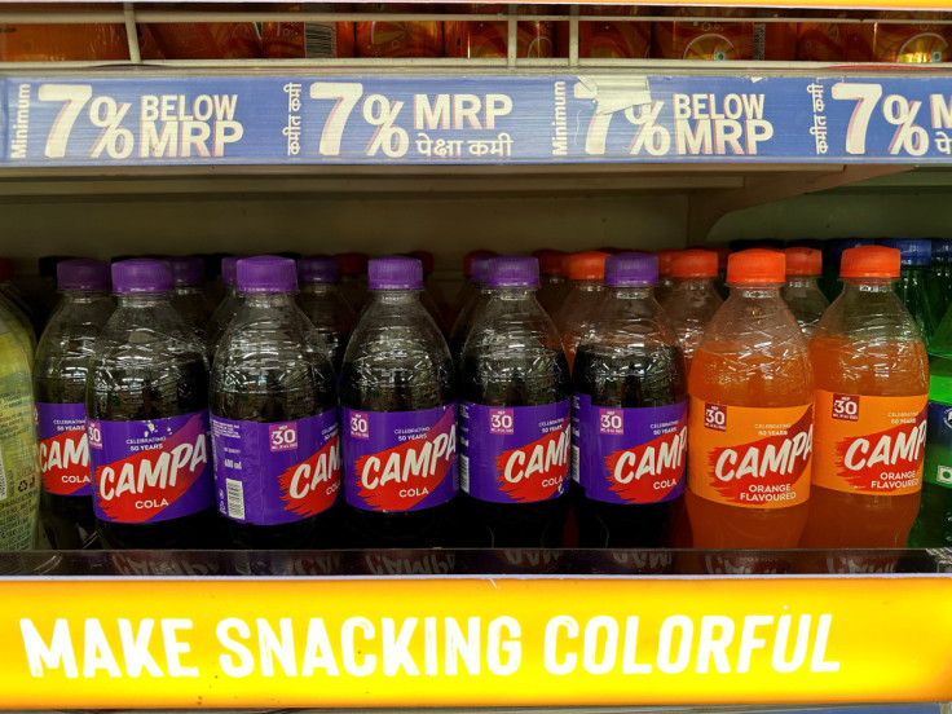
Prompt: Can the hand, opened 10 centimetres, get around the cola bottle @ column 631, row 414?
Response: yes

Prompt: What width must the gripper clear to close on the orange colored drink @ column 868, row 411 (centimeters)? A rough figure will do. Spell it out.
Response: six centimetres

Prompt: The purple bottle cap @ column 267, row 274 — real length (centimeters)? A rough figure will do. Spell it out.
Response: three centimetres

Prompt: how long is the orange bottle cap @ column 869, row 263 actually, not in the image
Give it in centimeters. A rough figure will do. Spell it out.
Response: three centimetres

Prompt: What's the spatial distance between the purple bottle cap @ column 267, row 274 and the cola bottle @ column 631, row 414 (centimeters)? A rough figure will do. Spell it out.
Response: twenty centimetres

